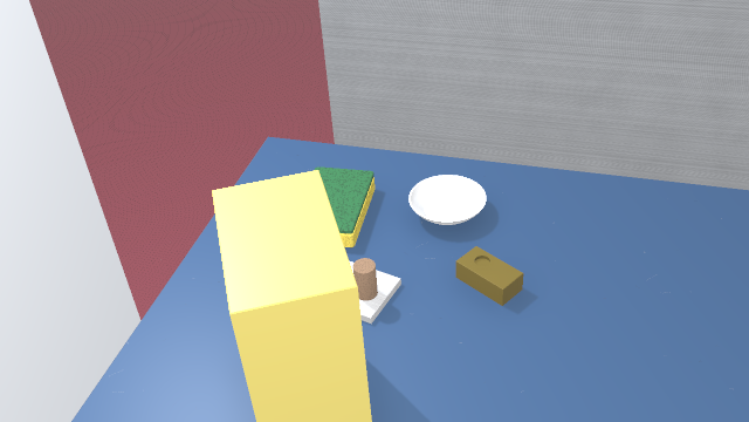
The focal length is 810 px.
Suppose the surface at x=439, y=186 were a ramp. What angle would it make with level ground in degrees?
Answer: 45°.
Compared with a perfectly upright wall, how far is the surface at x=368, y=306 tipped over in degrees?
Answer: 89°.
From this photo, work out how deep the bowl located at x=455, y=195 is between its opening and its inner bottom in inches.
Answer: 0.6 inches.
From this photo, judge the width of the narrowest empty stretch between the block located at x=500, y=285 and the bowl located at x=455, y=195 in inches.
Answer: 1.8 inches.
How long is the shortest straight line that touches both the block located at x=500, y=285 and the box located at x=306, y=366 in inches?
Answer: 5.4 inches.
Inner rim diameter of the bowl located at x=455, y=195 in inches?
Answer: 3.2 inches.
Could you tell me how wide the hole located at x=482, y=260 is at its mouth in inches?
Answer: 0.6 inches.
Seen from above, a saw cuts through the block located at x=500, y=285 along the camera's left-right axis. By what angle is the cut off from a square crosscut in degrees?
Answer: 41°.
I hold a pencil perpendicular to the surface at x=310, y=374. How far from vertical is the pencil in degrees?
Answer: 90°.
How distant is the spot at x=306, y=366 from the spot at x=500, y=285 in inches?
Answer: 10.5 inches.
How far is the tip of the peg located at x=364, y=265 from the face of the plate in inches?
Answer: 1.5 inches.
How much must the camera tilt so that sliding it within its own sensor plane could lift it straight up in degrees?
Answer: 38°.
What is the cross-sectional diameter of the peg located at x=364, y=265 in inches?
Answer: 0.9 inches.
